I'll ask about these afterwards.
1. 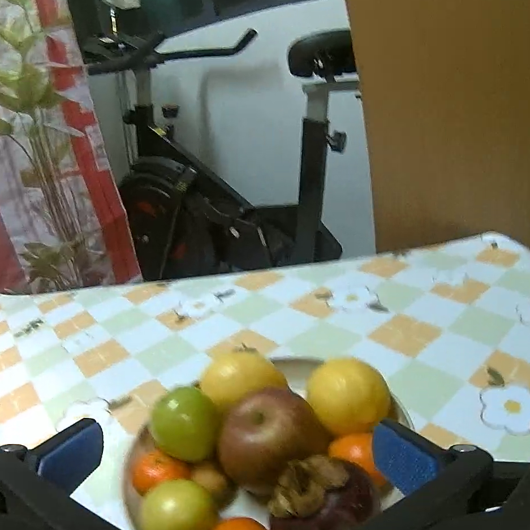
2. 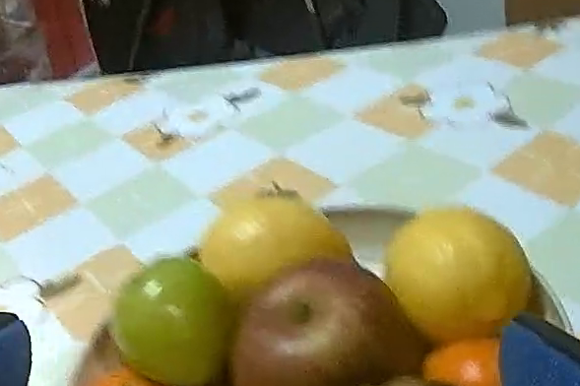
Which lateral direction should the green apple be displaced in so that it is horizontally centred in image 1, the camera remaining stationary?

right

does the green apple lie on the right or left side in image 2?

left

